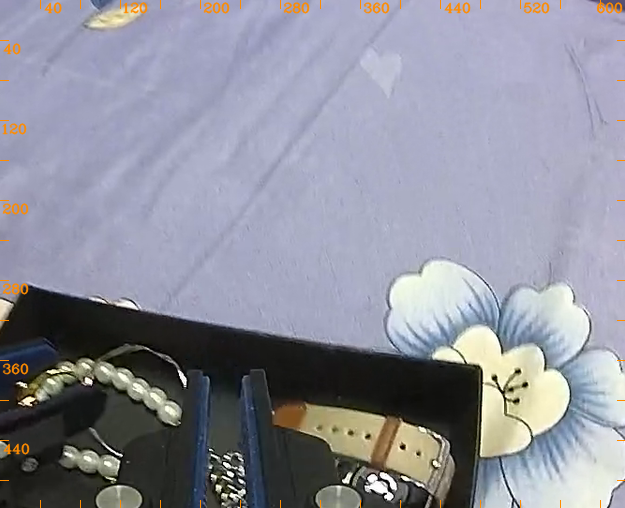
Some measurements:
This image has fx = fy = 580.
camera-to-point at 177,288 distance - 0.285 metres
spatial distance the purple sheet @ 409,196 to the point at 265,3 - 0.228 metres
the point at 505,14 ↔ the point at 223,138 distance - 0.249 metres
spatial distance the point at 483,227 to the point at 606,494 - 0.151 metres
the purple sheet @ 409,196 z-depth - 0.315 metres
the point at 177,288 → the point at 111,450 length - 0.091 metres
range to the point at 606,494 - 0.207 metres
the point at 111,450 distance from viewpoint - 0.228 metres
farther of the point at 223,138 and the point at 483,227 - The point at 223,138
